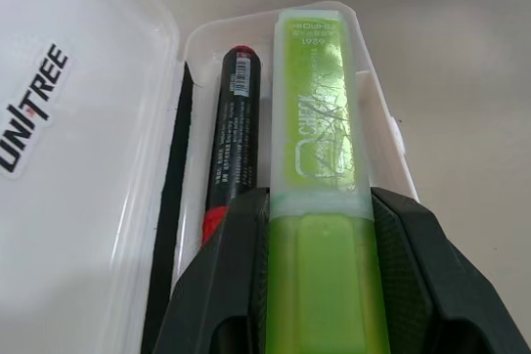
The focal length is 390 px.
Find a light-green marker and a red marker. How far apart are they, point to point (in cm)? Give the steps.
Light-green marker: at (318, 154), depth ≈ 9.6 cm
Red marker: at (230, 136), depth ≈ 14.5 cm
Gap across the image ≈ 3.1 cm
Depth gap = 14.5 − 9.6 = 4.9 cm
Straight-line distance = √(gap across the image² + depth gap²) = √(3.1² + 4.9²) = 5.8 cm
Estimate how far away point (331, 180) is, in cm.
9.1
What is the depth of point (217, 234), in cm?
7.4
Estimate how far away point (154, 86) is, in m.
0.16
